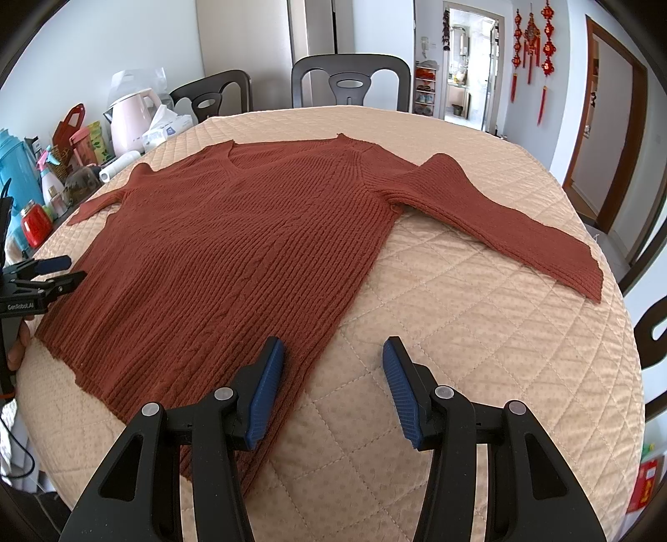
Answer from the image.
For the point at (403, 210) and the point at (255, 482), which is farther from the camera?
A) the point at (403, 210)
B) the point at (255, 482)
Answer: A) the point at (403, 210)
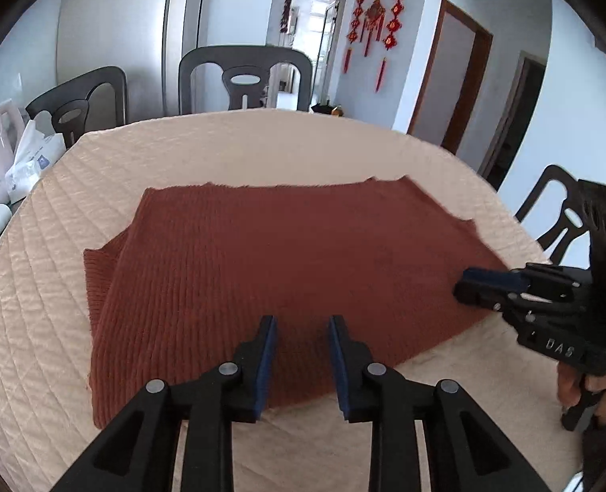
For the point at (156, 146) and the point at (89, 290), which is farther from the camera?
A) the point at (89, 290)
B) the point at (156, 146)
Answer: B) the point at (156, 146)
